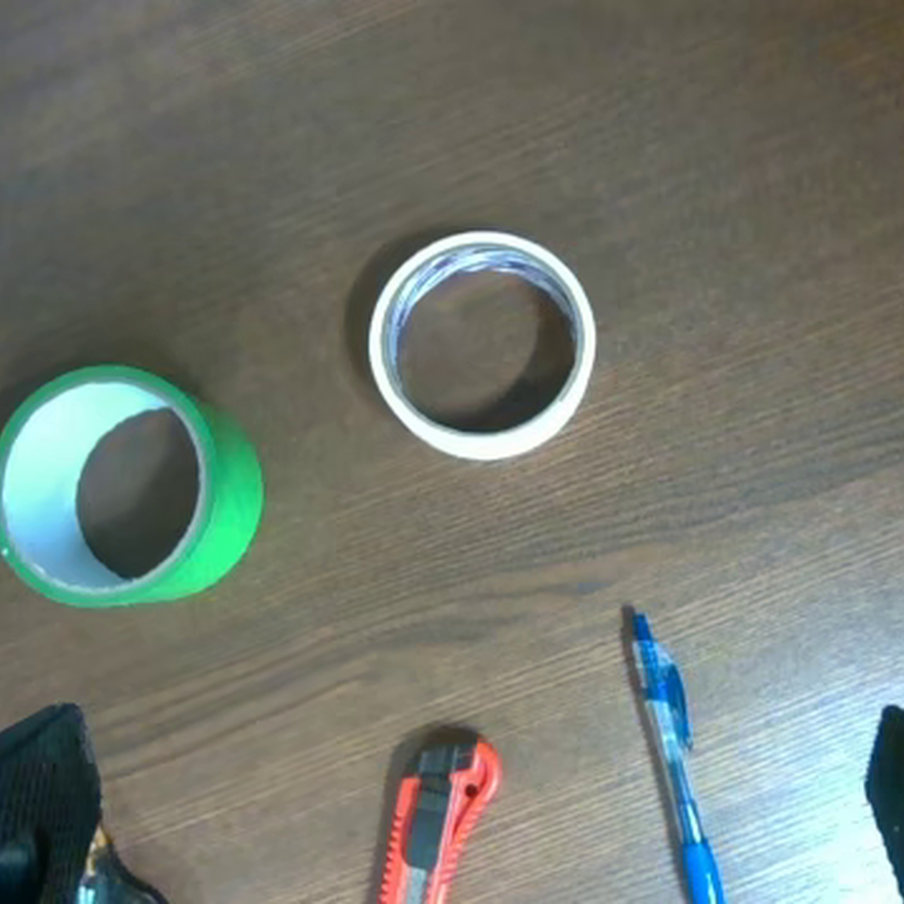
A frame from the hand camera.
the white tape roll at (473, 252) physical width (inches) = 4
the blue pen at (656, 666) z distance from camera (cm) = 32
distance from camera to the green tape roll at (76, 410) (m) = 0.32
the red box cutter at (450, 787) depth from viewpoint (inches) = 12
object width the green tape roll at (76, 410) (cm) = 10
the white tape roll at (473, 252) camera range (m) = 0.34
